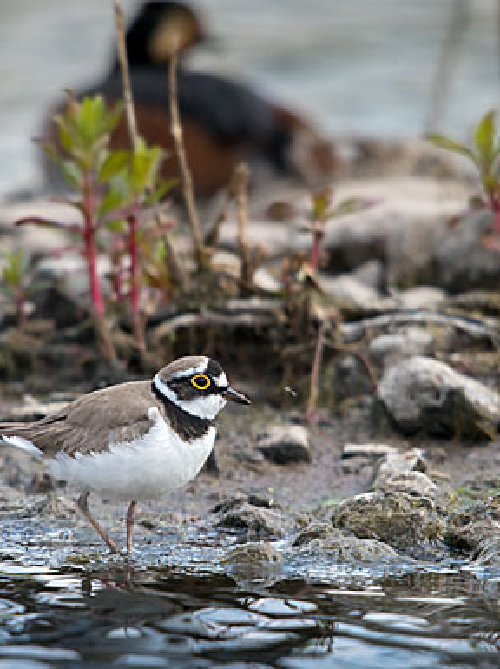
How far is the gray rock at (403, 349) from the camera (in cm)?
1228.1
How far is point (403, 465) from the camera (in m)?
10.55
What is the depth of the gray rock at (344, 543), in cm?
897.7
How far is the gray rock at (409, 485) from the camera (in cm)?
987.5
